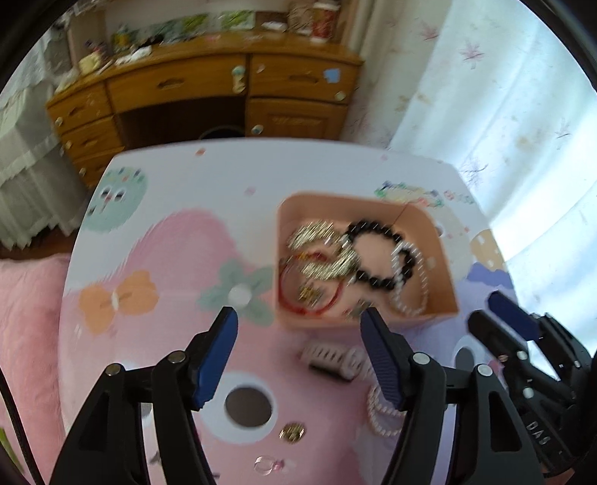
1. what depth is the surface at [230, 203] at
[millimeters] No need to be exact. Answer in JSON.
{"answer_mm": 266}
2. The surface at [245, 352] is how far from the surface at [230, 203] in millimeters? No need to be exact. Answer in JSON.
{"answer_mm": 167}
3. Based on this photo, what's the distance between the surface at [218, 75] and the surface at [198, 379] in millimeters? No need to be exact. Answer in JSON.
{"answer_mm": 760}
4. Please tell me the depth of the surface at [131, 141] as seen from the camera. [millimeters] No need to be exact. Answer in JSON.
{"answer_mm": 699}
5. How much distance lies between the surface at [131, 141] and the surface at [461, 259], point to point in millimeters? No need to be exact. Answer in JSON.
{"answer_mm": 1085}
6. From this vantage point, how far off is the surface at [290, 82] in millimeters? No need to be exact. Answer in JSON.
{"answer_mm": 605}
